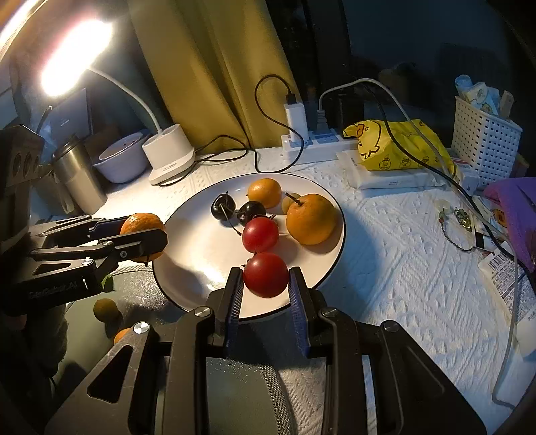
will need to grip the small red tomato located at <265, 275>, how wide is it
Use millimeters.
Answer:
26mm.
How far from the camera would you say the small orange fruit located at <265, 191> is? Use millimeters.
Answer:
209mm.
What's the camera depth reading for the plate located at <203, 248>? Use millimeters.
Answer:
201mm.
